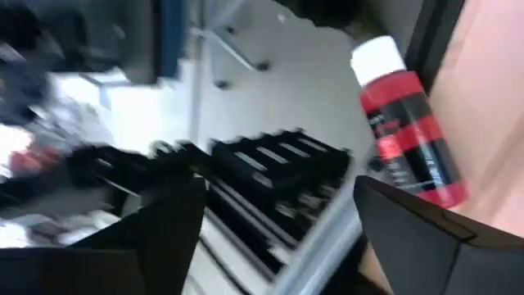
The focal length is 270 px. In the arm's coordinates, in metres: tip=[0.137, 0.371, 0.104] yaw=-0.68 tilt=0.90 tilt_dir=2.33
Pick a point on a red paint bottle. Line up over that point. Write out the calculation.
Red paint bottle: at (407, 123)
Where the gripper would land: (382, 156)
Error right in the image ≈ 0.011 m
Error up in the image ≈ 0.020 m
Image right, in the arm's axes = (cos(yaw), sin(yaw)) = (cos(-0.68), sin(-0.68)) = (0.778, -0.629)
Image up, in the arm's axes = (-sin(yaw), cos(yaw)) = (0.629, 0.778)
Move = error right · image right + error up · image up = 0.011 · (0.778, -0.629) + 0.020 · (0.629, 0.778) = (0.021, 0.009) m
Target = tip + move = (0.137, 0.371) + (0.021, 0.009) = (0.158, 0.380) m
Length of the move = √(0.021² + 0.009²) = 0.023 m
Lined up before moving (within 0.02 m)? 0.023 ≥ 0.02, so no
